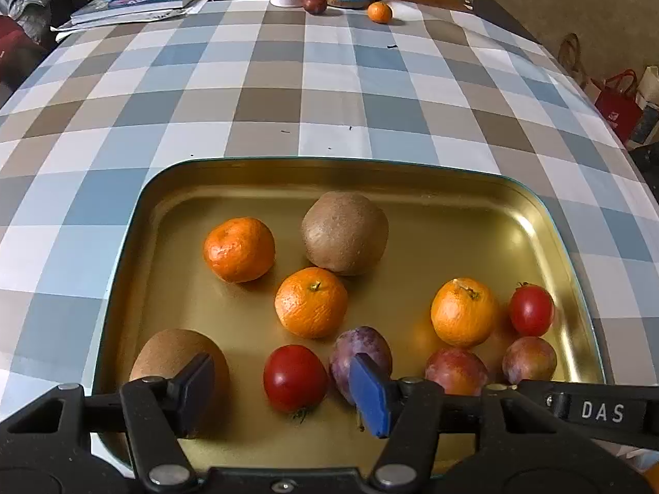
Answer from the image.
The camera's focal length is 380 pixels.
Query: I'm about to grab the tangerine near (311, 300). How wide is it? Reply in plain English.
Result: About 0.041 m.
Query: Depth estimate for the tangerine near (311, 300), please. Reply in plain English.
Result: 0.215 m.
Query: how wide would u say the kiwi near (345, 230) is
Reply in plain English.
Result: It measures about 0.055 m.
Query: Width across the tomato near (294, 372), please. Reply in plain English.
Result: 0.034 m or so.
